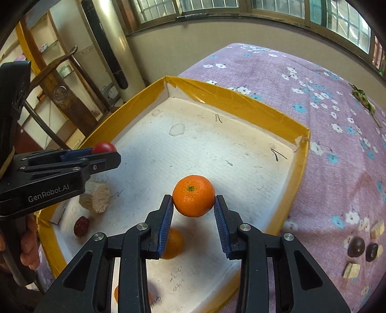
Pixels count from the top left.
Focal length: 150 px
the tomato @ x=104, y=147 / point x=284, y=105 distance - 0.273 m
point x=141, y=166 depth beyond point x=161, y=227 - 0.099 m
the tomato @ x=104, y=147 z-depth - 0.146 m
